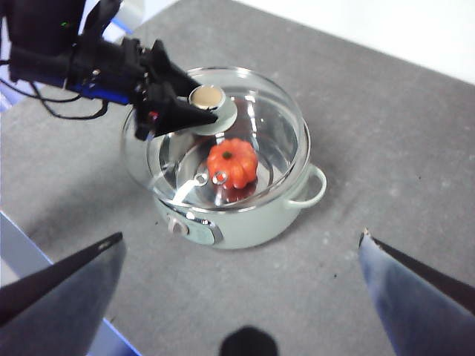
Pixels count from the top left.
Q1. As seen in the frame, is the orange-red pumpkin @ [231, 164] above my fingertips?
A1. yep

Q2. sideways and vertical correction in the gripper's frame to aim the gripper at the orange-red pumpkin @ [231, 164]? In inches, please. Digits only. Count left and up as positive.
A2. 0.6, -3.5

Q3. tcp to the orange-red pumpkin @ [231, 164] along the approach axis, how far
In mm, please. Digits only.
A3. 352

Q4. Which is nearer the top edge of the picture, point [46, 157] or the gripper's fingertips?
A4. point [46, 157]

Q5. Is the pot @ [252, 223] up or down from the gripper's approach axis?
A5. down

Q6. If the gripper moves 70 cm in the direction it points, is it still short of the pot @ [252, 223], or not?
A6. nope

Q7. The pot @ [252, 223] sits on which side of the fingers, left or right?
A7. right

